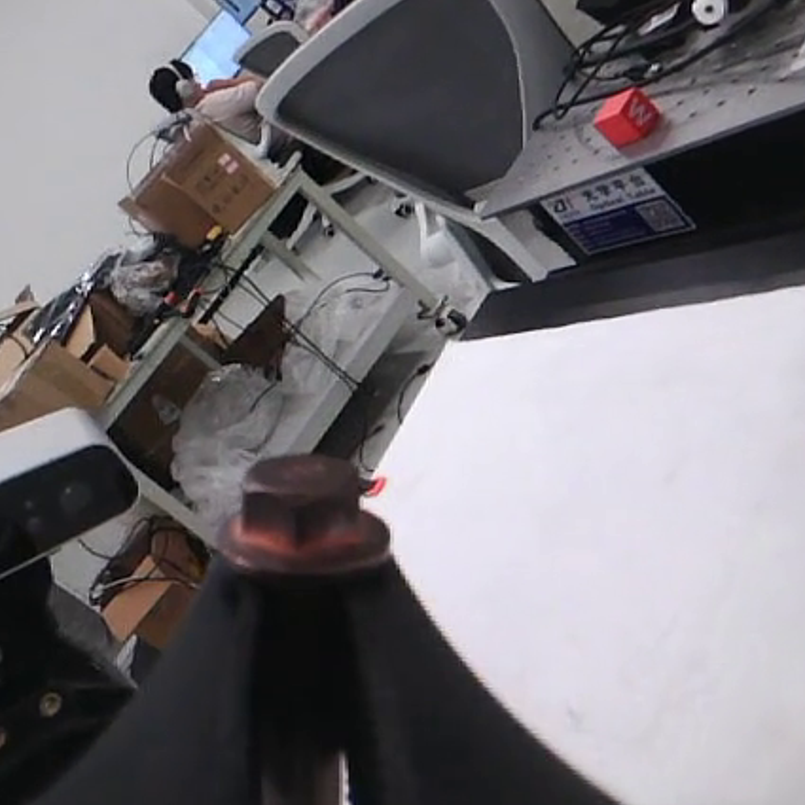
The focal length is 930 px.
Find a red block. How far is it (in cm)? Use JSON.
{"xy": [631, 116], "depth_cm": 71.0}
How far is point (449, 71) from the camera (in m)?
1.226
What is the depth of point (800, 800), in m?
0.343
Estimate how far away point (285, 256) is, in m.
2.756
